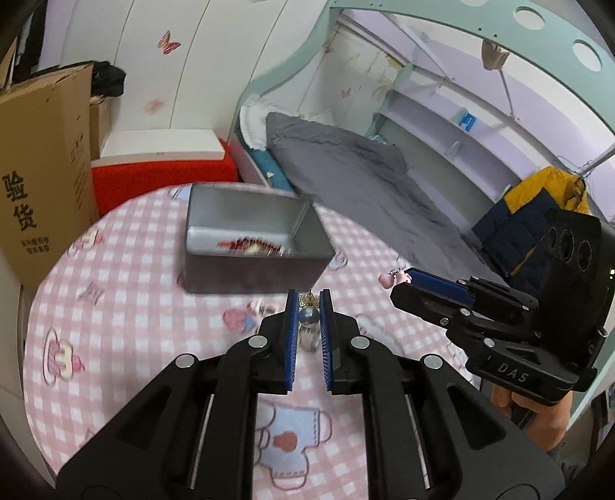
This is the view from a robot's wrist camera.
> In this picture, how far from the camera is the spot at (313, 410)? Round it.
Maybe 17 centimeters.
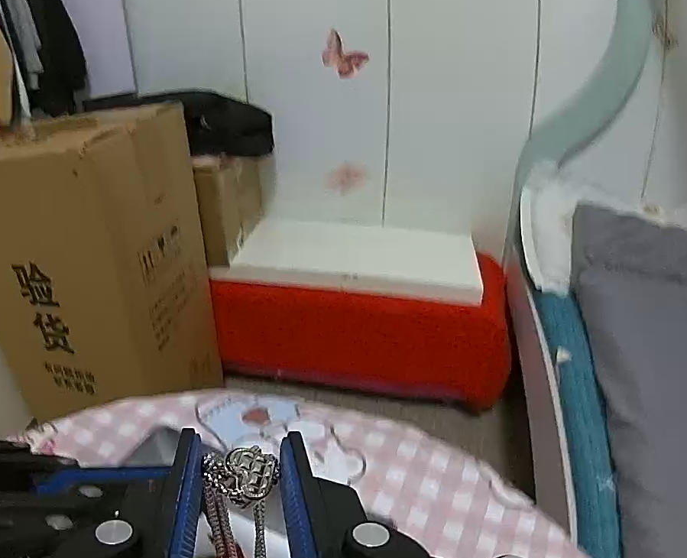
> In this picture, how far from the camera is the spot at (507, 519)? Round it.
Maybe 26 centimeters.
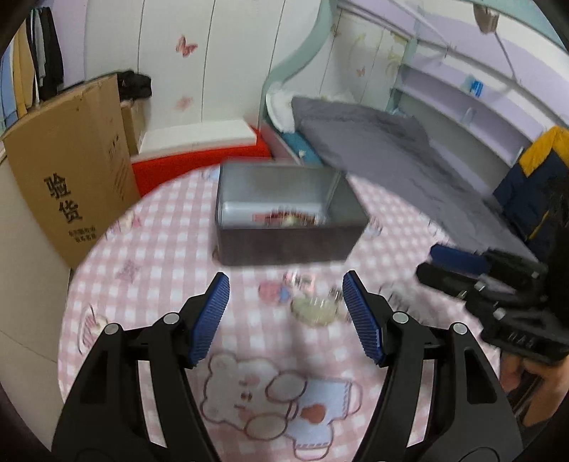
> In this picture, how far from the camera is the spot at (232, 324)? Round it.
Maybe 17 centimeters.
